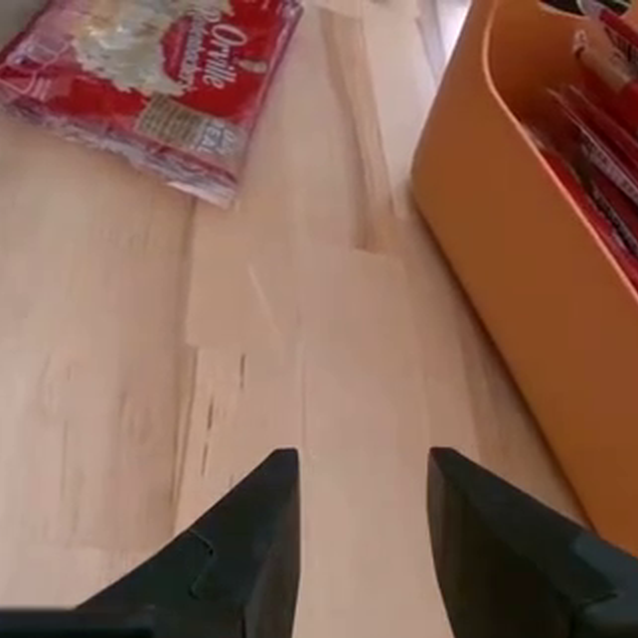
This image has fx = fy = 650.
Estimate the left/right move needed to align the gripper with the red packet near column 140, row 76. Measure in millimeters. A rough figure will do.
That's 88 millimetres left.
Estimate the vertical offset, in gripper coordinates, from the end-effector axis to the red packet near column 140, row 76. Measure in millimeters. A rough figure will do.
You'd move 74 millimetres up.
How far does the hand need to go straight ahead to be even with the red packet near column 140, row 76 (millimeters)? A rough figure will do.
Something like 215 millimetres.
